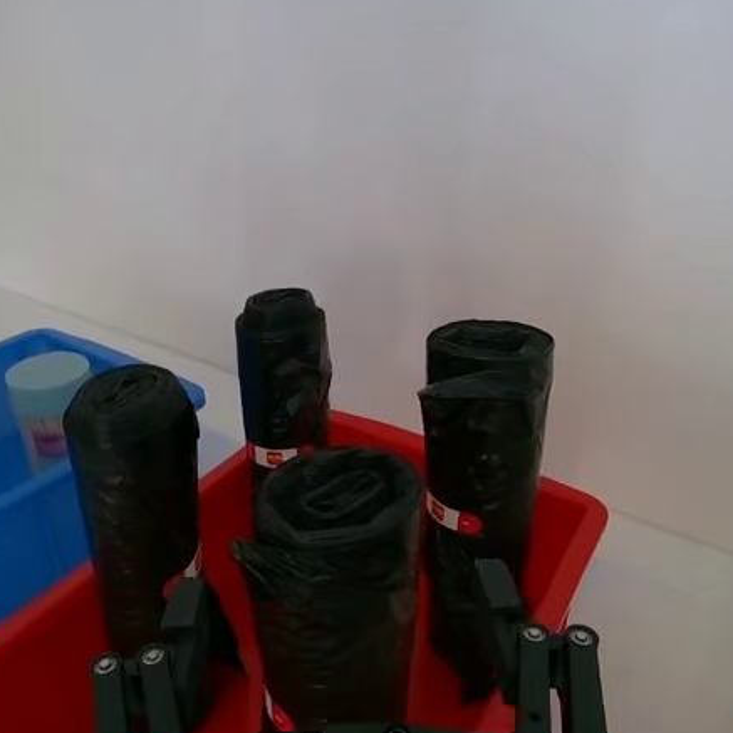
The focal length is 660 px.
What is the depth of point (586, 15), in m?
0.316
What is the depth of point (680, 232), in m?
0.329
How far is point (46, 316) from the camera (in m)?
0.684
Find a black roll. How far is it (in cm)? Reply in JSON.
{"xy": [329, 562], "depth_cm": 15.6}
